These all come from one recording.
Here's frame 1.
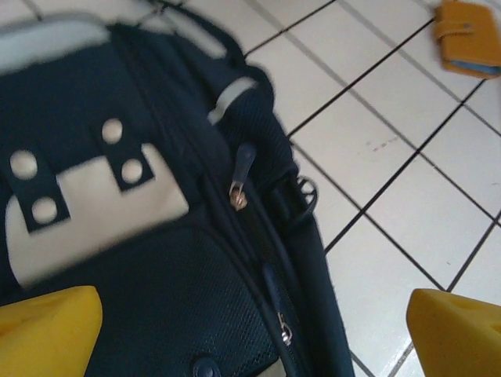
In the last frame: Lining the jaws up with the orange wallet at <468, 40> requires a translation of 26.5 centimeters right and 6.9 centimeters up.
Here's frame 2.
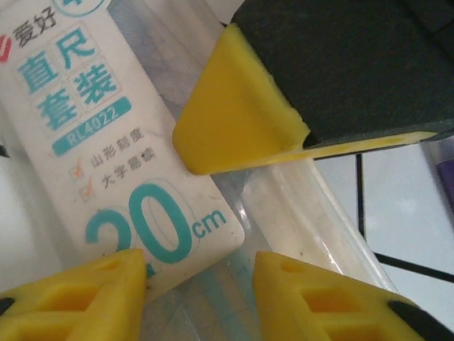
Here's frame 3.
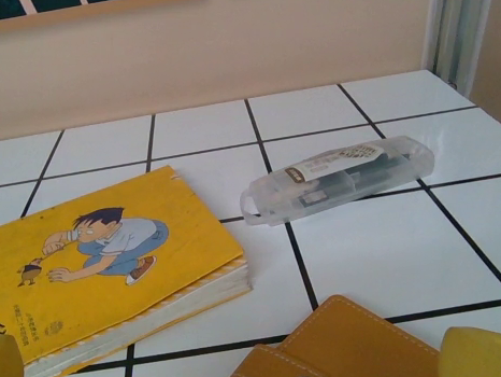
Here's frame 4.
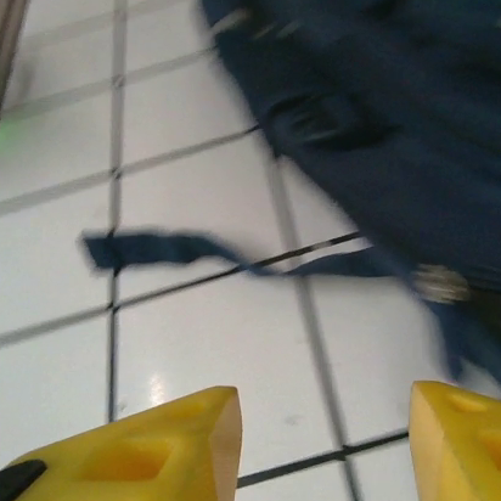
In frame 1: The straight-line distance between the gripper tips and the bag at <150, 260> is 10.5 centimeters.
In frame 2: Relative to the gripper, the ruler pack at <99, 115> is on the left.
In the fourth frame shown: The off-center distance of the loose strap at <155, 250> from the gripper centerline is 9.0 centimeters left.
